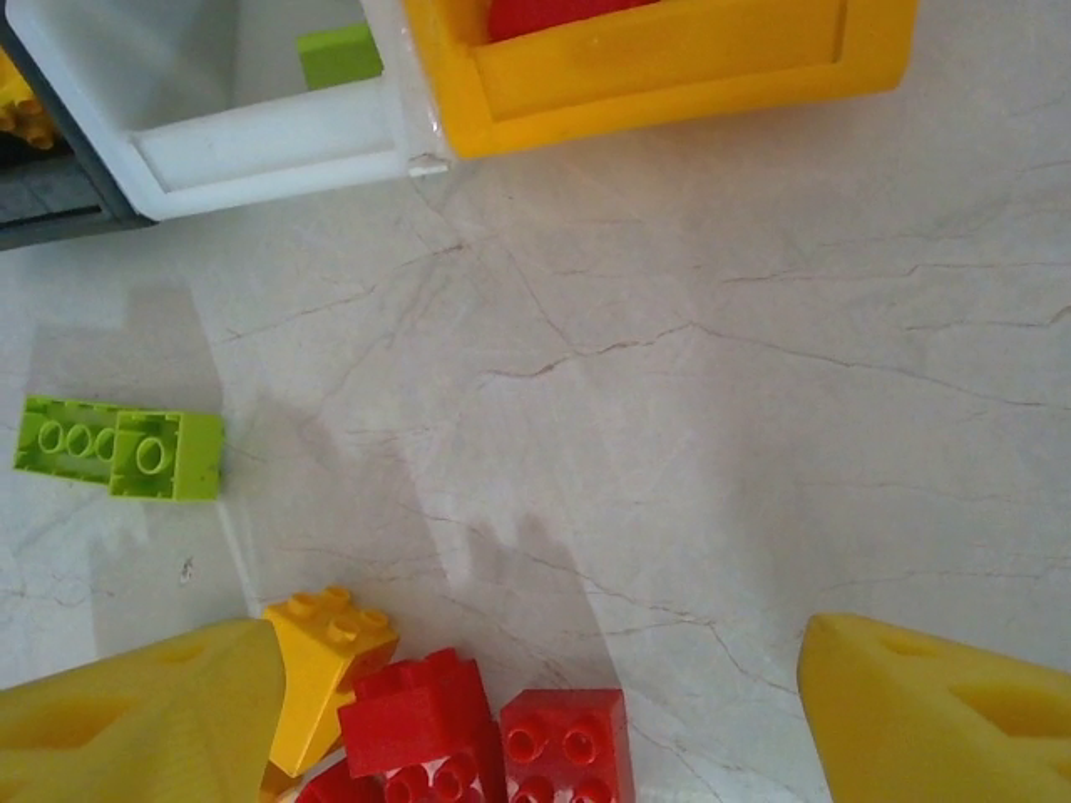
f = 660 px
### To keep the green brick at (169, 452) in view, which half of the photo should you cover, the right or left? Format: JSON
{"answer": "right"}

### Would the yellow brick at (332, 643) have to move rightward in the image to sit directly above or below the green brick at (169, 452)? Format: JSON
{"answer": "no"}

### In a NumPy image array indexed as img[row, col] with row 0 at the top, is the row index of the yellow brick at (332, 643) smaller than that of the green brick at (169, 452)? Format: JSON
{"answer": "no"}

